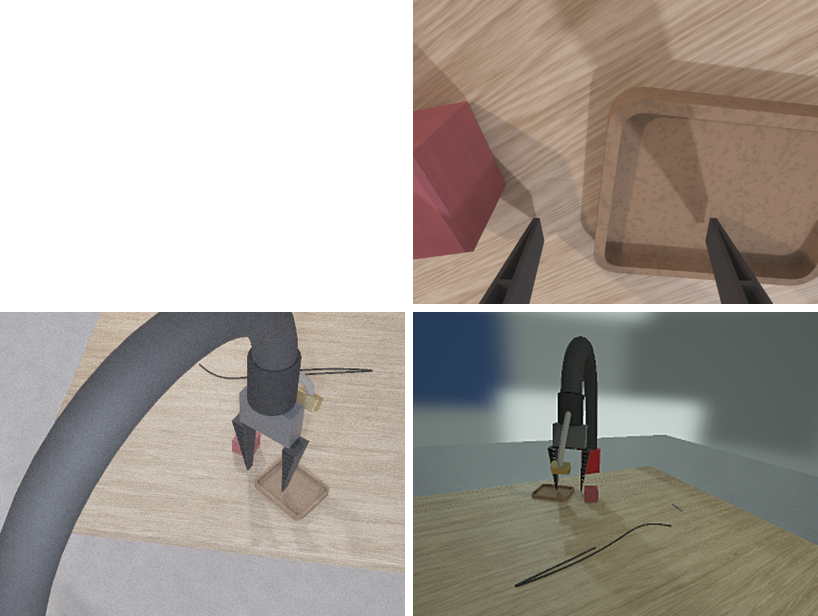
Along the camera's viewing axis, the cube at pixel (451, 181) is 8.9 cm out.
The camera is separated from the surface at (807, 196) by 12.3 cm.
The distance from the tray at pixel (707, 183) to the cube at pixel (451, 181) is 8.8 cm.
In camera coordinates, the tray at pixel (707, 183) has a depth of 12.0 cm.
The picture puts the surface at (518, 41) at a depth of 9.5 cm.
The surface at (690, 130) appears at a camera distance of 10.8 cm.
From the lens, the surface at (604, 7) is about 9.0 cm away.
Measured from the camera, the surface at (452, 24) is 9.3 cm away.
